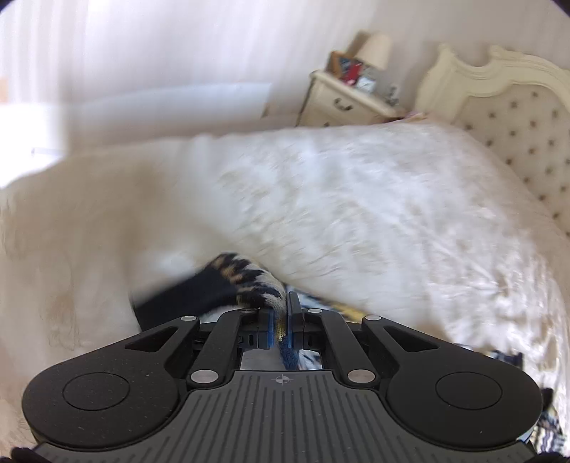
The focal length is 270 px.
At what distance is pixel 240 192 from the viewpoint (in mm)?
299

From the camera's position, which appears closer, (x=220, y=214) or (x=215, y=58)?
(x=220, y=214)

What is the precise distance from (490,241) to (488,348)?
0.37 metres

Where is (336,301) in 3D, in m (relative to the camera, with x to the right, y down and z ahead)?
(0.056, 0.064, 0.259)

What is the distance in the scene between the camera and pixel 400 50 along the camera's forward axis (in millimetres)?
1256

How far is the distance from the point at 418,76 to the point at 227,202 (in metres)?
1.67

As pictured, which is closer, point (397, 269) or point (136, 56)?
point (397, 269)

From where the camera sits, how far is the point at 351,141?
539 millimetres

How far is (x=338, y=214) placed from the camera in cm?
34.7

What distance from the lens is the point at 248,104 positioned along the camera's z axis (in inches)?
47.59

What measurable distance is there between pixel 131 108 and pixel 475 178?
1363 millimetres

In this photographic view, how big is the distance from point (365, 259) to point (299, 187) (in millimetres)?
126

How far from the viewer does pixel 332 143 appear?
19.09 inches

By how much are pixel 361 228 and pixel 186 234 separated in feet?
0.74

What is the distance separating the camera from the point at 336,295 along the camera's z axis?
264 millimetres

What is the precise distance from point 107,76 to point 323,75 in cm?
115.6

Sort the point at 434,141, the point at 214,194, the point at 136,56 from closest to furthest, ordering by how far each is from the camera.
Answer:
the point at 214,194 < the point at 136,56 < the point at 434,141

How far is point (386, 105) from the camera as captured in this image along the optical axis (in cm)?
129.9

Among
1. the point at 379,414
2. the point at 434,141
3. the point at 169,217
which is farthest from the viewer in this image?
the point at 434,141

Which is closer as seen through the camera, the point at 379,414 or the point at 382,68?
the point at 379,414

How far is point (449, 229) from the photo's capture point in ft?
1.56

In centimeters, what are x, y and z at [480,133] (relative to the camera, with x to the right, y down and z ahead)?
(114.2, -59.7, 111.3)

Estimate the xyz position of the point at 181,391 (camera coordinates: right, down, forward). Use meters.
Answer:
(-0.025, 0.039, 0.055)
